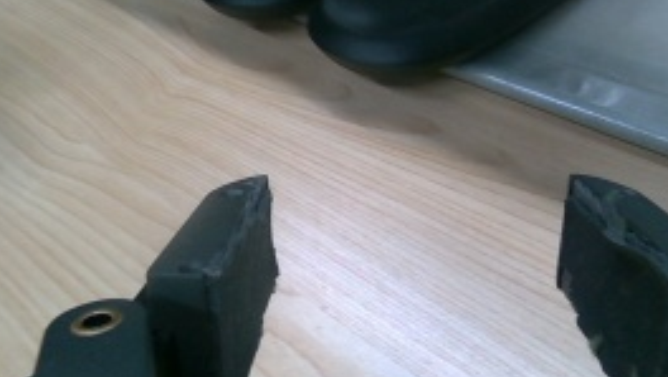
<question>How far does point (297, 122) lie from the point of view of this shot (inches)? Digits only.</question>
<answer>10.4</answer>
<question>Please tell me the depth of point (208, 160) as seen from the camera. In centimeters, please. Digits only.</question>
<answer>26.3</answer>
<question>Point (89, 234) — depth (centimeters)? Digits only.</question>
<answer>25.4</answer>
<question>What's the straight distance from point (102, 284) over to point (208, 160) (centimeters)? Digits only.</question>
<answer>7.1</answer>
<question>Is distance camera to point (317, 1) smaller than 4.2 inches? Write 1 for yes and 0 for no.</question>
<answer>0</answer>
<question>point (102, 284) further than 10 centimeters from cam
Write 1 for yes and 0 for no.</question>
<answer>1</answer>
